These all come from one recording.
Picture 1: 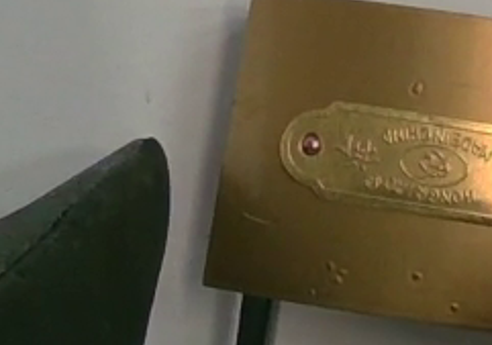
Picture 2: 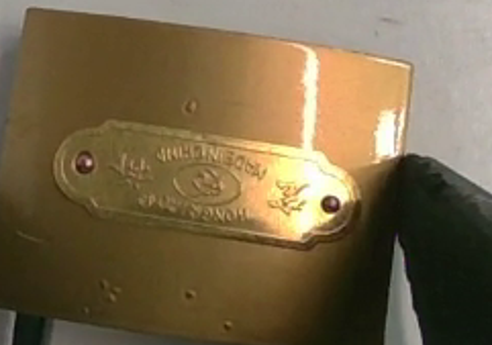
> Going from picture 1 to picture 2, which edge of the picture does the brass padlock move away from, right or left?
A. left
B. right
B
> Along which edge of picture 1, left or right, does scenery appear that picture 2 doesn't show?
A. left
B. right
A
